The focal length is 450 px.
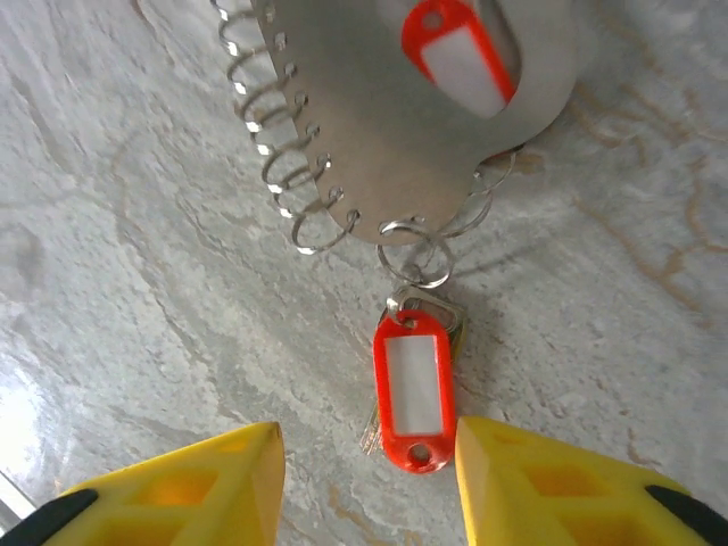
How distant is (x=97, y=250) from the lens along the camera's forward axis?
0.159 meters

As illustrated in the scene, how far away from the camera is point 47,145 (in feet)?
0.537

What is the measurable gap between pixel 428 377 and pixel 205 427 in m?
0.079

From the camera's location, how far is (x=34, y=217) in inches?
6.53

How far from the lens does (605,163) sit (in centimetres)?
11.8

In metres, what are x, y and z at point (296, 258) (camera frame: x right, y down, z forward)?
(-0.022, -0.005, 0.141)

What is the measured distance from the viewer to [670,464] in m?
0.116

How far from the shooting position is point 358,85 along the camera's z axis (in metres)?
0.130

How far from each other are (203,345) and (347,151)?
80 millimetres

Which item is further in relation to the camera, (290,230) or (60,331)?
(60,331)

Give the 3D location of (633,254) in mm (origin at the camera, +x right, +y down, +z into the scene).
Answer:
(71, -5, 117)

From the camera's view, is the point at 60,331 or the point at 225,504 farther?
the point at 60,331

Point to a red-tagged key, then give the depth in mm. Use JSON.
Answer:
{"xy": [415, 398], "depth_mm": 130}

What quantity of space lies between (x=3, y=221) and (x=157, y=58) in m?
0.089

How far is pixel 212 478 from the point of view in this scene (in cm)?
7.0

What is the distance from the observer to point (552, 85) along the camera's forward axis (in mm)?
120

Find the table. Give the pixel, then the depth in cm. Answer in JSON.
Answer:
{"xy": [137, 228], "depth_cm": 15.5}

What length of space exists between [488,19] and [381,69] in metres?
0.033

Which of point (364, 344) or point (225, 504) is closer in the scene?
point (225, 504)
